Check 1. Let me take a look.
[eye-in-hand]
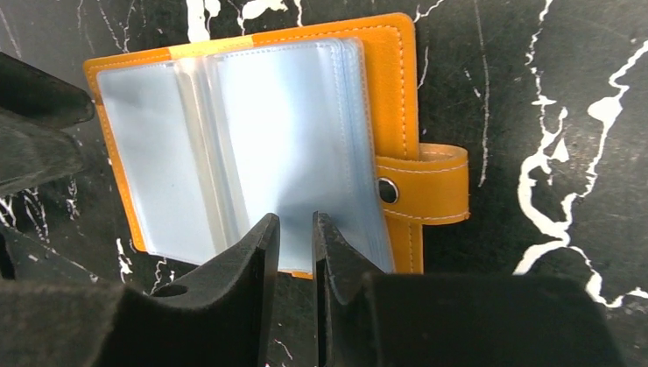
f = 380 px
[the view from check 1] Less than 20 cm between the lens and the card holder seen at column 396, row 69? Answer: yes
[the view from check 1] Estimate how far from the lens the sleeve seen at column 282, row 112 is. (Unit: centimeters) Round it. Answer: 13 cm
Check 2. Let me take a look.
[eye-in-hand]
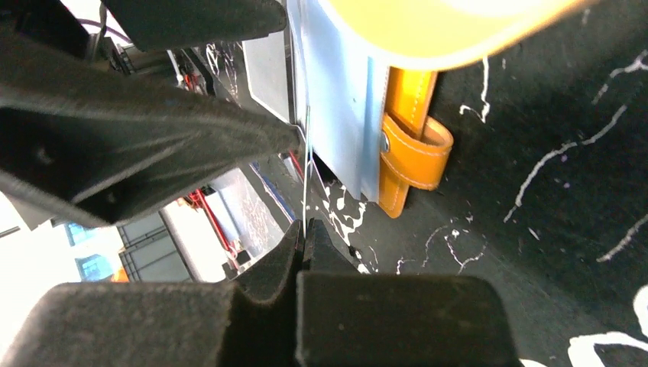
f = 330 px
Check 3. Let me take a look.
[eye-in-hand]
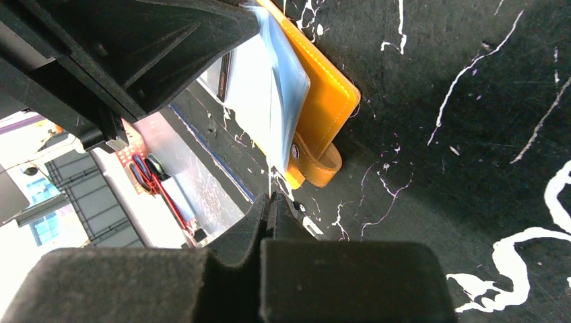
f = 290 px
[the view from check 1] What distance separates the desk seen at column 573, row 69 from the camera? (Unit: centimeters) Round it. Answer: 10 cm
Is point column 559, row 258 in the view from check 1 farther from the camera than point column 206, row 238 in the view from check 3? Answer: no
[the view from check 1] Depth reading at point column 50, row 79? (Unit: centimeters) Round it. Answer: 16 cm
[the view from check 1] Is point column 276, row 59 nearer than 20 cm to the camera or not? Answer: yes
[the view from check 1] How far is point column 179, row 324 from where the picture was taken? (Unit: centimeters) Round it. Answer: 5 cm
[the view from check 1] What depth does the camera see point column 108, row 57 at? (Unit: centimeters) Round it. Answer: 17 cm
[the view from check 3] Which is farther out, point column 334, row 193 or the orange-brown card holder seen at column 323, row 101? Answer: point column 334, row 193
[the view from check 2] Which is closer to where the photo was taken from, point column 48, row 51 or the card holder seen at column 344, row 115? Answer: point column 48, row 51
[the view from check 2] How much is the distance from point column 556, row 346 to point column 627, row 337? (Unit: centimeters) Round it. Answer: 3 cm
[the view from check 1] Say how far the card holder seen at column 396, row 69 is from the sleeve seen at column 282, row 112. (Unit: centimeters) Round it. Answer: 4 cm
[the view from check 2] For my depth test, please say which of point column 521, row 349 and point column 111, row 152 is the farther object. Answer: point column 521, row 349
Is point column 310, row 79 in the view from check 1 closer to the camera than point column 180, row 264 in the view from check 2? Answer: yes
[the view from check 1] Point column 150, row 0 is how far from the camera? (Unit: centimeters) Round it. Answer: 15 cm
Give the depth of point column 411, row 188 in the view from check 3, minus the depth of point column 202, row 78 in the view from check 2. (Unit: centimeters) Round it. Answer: -24 cm
